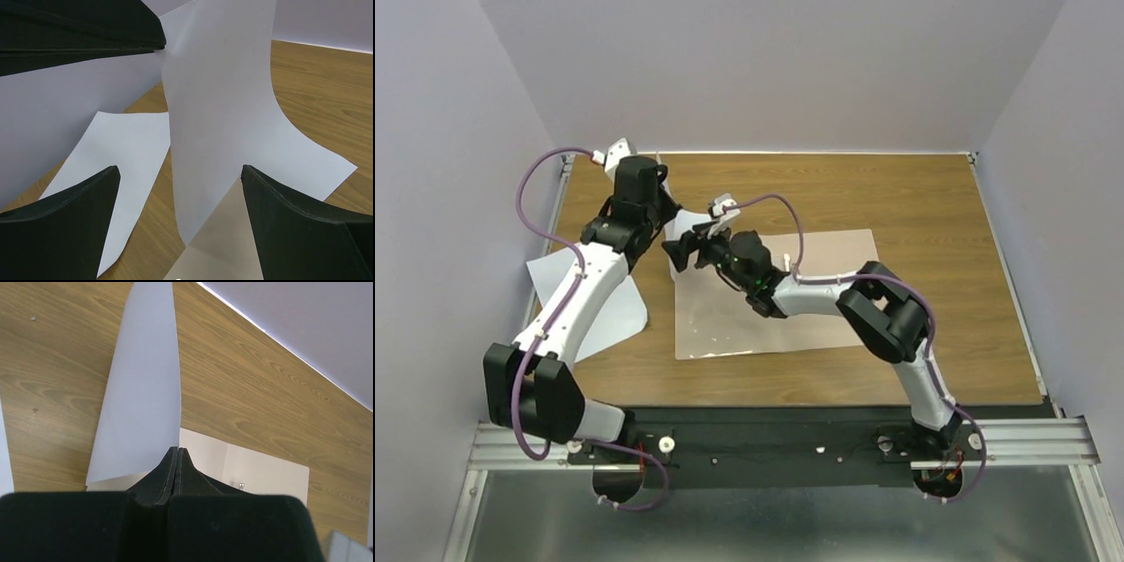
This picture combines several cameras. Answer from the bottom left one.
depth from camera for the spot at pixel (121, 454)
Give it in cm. 23.8
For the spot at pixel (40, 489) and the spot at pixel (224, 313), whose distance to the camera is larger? spot at pixel (224, 313)
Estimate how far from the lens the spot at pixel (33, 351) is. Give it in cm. 31.1
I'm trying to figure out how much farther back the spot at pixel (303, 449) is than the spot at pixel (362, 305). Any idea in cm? 14.3
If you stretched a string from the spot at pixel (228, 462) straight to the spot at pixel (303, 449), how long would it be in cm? 23.5
